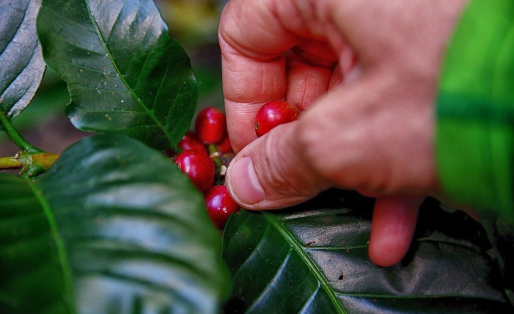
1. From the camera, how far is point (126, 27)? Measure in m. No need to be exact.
0.19 m.
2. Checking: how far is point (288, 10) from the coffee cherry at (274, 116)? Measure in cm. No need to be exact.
4 cm.
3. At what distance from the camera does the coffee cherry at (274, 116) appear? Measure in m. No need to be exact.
0.20 m.
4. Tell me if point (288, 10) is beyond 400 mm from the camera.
No.
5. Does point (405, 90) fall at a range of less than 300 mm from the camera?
Yes.
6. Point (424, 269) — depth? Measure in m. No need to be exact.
0.19 m.
